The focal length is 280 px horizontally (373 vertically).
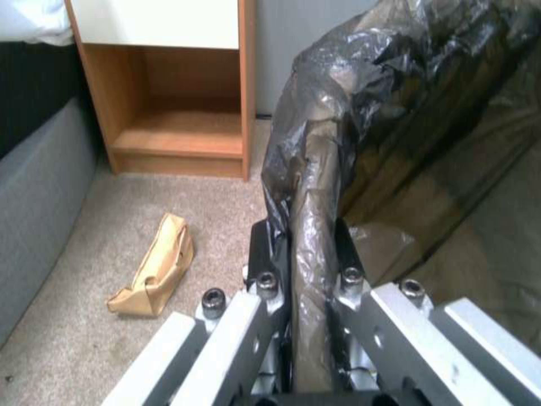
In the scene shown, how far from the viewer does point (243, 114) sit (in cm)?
69.9

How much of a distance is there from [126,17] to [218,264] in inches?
16.74

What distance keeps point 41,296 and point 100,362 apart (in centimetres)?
17.8

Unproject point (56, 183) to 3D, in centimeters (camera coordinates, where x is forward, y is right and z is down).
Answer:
(58.3, -45.0, -3.8)

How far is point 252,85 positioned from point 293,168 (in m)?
0.720

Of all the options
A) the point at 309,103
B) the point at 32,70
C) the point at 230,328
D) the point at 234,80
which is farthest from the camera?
the point at 234,80

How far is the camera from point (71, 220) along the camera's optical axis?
62.6cm

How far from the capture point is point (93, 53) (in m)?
0.659

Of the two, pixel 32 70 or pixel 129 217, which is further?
pixel 129 217

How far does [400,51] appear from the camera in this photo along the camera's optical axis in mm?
142

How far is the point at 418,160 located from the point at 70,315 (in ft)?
1.911

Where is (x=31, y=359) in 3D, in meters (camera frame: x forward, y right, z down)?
(0.450, -0.387, 0.183)

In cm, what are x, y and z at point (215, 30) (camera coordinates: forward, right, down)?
(57.9, -11.6, -27.4)

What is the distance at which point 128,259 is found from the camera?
0.594m

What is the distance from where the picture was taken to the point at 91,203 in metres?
0.699

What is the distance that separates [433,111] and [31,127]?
669 mm

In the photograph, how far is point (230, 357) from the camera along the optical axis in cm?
7.4

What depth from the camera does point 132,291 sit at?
487mm

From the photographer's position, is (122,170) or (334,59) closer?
(334,59)

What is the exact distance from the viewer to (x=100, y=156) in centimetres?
82.9

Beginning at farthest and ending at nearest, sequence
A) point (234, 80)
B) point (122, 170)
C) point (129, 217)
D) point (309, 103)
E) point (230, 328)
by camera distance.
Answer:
point (234, 80)
point (122, 170)
point (129, 217)
point (309, 103)
point (230, 328)

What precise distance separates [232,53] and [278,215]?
880 millimetres

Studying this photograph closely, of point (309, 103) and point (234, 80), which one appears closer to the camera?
point (309, 103)
